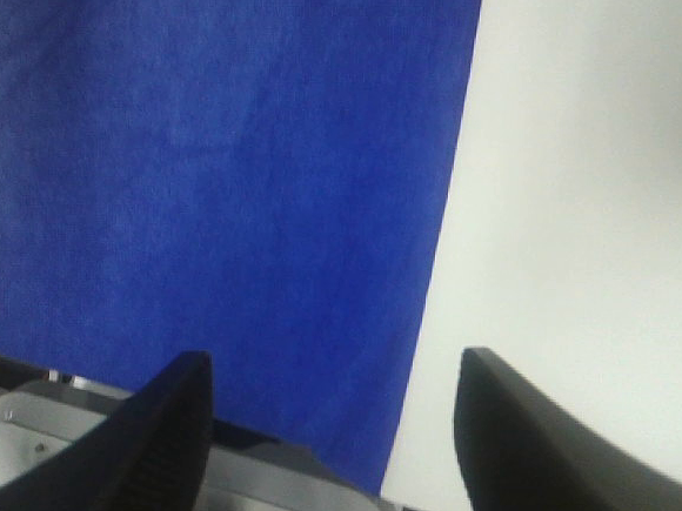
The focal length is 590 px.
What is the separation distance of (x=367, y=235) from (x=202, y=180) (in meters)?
0.107

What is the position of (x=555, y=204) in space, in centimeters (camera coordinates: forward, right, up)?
(32.5, 11.7, 2.8)

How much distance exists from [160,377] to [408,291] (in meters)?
0.254

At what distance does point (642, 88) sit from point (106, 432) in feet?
1.027

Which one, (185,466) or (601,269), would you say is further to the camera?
(601,269)

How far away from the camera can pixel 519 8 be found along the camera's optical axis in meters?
0.313

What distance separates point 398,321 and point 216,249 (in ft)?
0.392

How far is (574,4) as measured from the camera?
1.007 feet

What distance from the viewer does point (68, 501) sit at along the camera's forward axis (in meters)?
0.068

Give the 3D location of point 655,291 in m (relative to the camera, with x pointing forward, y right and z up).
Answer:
(0.323, 0.169, -0.019)

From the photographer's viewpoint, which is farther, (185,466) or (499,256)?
(499,256)

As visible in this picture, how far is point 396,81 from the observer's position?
32.9 centimetres

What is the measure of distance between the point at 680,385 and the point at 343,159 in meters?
0.223

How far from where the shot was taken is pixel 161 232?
369mm

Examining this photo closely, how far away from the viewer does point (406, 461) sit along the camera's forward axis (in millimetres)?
364

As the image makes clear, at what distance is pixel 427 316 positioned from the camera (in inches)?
13.71

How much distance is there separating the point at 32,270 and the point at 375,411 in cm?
24.2

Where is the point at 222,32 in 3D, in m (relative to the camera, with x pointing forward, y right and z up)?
(0.341, -0.069, 0.130)

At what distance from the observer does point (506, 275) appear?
1.101ft

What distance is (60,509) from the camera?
0.066 meters
